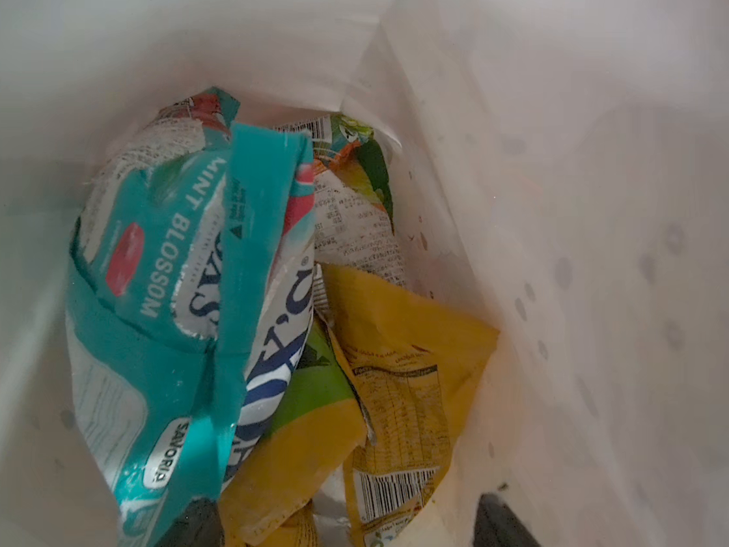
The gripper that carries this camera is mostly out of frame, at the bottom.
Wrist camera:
side-to-side offset of the mustard-yellow snack @ (407, 378) from fingertips
Round it. -> right: 3 cm
how much the gripper must go left-right, up-down and front-back for touching the teal snack @ (169, 310)? Round it. -> left: 4 cm; up: 3 cm; forward: 3 cm
Tell me the along-axis distance from the gripper's tips to the mustard-yellow snack @ (407, 378). Round it. -> 7 cm
